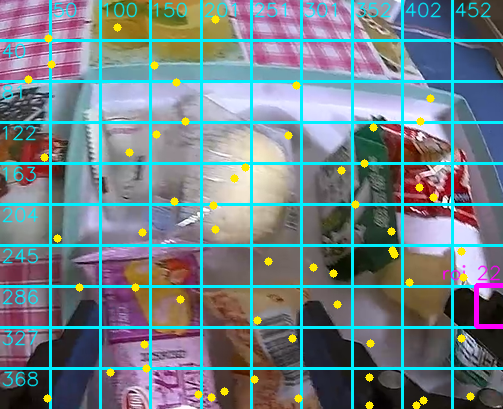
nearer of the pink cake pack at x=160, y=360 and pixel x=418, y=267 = pink cake pack at x=160, y=360
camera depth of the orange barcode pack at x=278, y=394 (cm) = 13.6
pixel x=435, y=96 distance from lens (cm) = 26.8
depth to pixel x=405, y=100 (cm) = 26.9
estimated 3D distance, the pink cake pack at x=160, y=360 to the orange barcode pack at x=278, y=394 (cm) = 5.1
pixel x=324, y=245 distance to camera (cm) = 21.0
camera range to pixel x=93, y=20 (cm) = 24.9
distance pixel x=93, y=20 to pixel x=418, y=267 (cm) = 29.1
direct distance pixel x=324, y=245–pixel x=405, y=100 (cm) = 14.6
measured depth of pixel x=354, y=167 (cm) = 19.0
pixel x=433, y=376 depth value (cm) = 20.0
